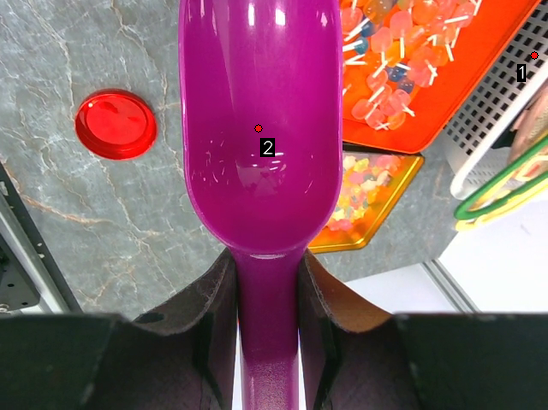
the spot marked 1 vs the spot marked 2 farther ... the spot marked 1
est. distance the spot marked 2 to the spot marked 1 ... 31 cm
